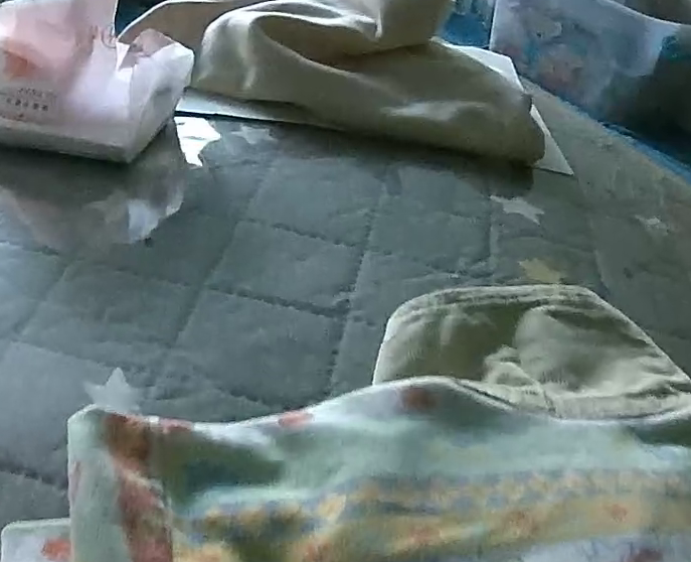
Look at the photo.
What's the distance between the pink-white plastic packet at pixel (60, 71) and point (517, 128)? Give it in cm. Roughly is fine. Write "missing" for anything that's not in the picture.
about 25 cm
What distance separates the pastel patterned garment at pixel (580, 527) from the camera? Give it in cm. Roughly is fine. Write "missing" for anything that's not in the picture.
about 18 cm
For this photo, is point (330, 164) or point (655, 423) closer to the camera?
point (655, 423)
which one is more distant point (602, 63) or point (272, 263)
point (602, 63)
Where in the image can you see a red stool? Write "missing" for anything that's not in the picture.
missing
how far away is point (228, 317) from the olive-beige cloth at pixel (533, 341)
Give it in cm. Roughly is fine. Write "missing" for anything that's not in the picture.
about 11 cm
